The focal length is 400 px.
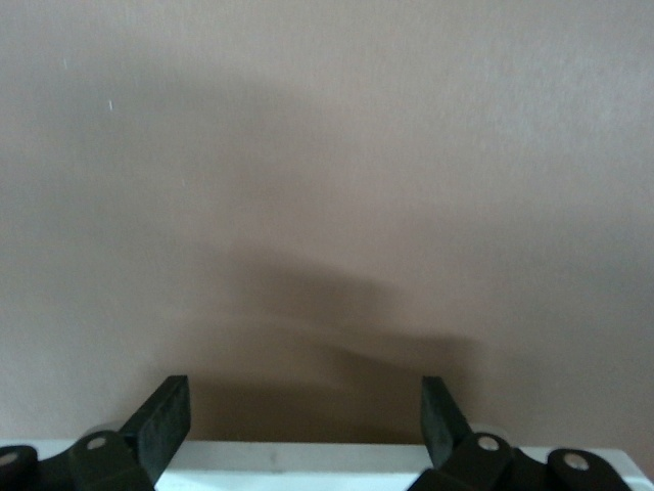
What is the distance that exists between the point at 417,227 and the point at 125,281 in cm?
15.7

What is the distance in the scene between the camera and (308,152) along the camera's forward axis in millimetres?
185

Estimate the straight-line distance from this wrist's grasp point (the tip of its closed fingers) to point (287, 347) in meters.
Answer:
0.059

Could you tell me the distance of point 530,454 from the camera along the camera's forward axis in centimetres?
18.2

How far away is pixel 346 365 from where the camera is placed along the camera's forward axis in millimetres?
223

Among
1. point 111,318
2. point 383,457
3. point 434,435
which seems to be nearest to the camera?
point 434,435

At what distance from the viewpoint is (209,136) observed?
7.27 inches

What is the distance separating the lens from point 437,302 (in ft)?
0.679

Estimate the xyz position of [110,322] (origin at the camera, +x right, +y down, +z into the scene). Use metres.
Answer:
(-0.124, 0.041, 0.223)

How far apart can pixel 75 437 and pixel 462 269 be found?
10.37 inches

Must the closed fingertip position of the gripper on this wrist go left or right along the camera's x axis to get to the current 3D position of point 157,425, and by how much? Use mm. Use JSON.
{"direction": "left", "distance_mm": 44}

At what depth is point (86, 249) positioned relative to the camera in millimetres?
208

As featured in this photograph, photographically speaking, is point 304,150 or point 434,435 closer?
point 434,435

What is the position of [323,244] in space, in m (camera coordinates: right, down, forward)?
(-0.003, -0.002, 0.200)

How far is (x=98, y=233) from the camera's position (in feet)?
0.672

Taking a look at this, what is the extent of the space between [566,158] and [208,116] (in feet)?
0.540

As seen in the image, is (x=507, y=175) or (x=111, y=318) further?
(x=111, y=318)

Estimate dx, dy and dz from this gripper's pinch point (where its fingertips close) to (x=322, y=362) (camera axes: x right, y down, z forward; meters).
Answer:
(0.006, 0.001, 0.059)

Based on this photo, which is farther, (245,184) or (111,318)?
(111,318)

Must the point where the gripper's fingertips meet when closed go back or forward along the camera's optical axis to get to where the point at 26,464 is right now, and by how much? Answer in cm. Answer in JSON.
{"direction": "back", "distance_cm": 6.6}

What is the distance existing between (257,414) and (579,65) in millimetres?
244

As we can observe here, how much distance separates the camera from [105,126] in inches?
7.32

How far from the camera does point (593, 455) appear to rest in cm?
9.7

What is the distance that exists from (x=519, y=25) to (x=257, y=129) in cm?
12.0

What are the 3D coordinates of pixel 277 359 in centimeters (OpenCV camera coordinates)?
(-3.0, 6.2, 22.5)

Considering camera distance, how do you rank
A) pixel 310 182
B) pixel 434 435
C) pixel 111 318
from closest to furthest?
1. pixel 434 435
2. pixel 310 182
3. pixel 111 318

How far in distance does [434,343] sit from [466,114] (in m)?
0.118
